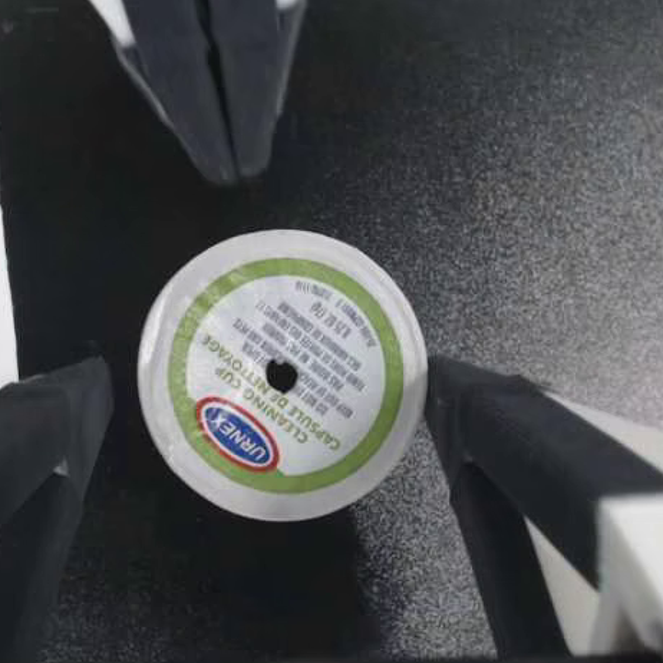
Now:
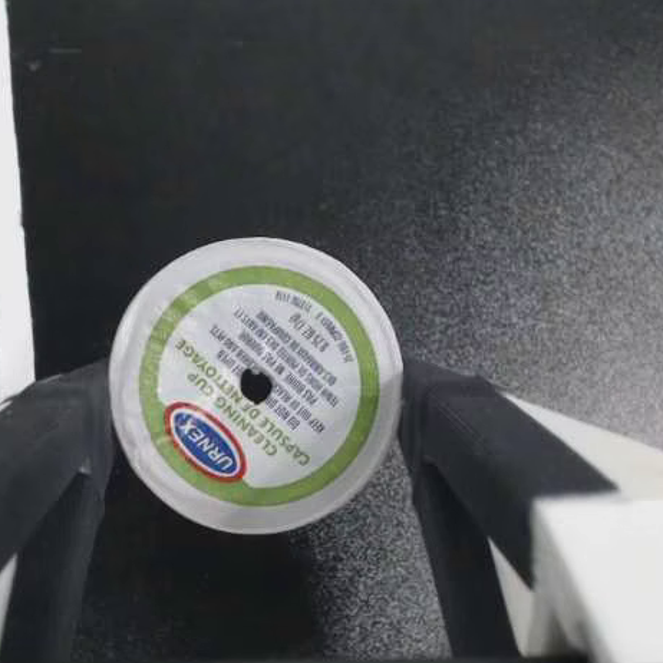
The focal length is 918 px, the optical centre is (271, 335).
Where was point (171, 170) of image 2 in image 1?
[160, 139]
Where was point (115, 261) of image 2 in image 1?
[102, 241]
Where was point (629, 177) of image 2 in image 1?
[662, 136]
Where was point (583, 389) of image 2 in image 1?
[614, 370]
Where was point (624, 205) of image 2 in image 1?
[657, 167]
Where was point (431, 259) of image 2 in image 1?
[446, 230]
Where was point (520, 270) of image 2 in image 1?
[544, 241]
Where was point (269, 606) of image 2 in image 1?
[276, 612]
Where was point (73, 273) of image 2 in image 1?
[57, 254]
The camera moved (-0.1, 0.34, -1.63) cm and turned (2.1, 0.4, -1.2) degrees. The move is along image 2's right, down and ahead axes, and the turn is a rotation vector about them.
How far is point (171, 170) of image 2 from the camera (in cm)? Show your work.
Same point in image 1: (160, 139)
Lens distortion: small
With the camera's turn undone = (160, 139) rotated by (-2.1, -0.4, 1.2) degrees = (158, 171)
Parallax in x = 158 - 171 = -13 px
Pixels from centre = 158 - 271 = -113 px
Depth = (focal length · move right - pixels from centre · move ahead) / parallax = (918 · (-0.1) - (-113) · (-1.63)) / (-13) = (-91.8 - 184.19) / (-13) = -275.99 / (-13) = 21.2 cm
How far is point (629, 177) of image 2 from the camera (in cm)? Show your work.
Same point in image 1: (662, 136)
Lens distortion: small
With the camera's turn undone = (662, 136) rotated by (-2.1, -0.4, 1.2) degrees = (655, 180)
Parallax in x = 655 - 629 = 26 px
Pixels from centre = 655 - 271 = 384 px
Depth = (focal length · move right - pixels from centre · move ahead) / parallax = (918 · (-0.1) - 384 · (-1.63)) / 26 = (-91.8 - (-625.92)) / 26 = 534.12 / 26 = 20.5 cm
